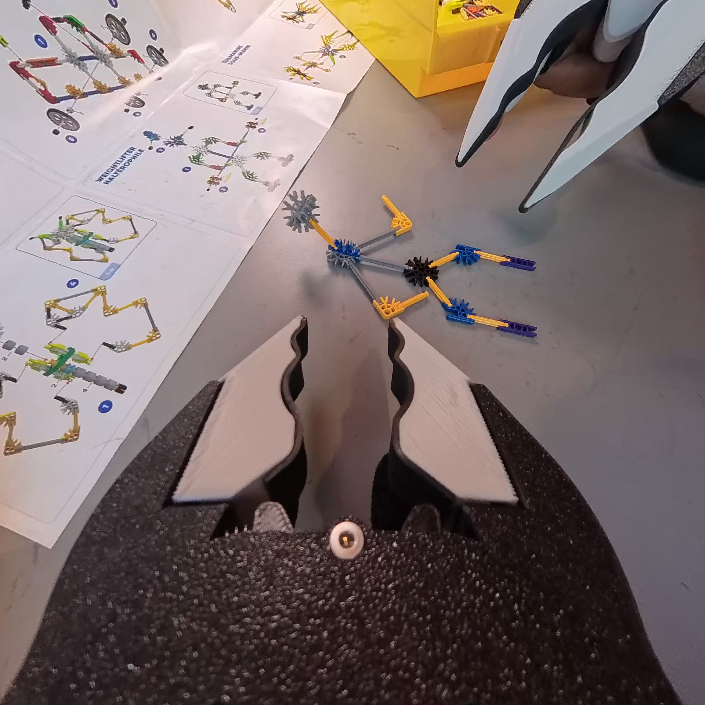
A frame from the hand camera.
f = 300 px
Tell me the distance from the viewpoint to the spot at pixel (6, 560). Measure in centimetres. Somewhere near 12.7 centimetres.
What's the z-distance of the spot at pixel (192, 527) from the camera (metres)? Maybe 0.057 metres.
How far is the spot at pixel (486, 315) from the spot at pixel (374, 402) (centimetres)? Around 9.3 centimetres.
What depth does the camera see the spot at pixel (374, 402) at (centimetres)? About 16.3 centimetres.
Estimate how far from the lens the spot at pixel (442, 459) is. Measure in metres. Estimated at 0.071 metres.
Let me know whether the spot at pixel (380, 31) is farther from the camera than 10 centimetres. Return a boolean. True
